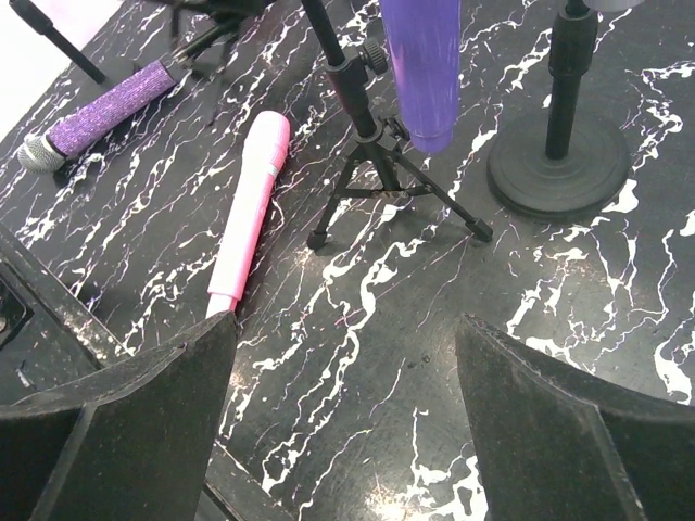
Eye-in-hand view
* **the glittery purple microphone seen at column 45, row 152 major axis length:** 23.5 cm
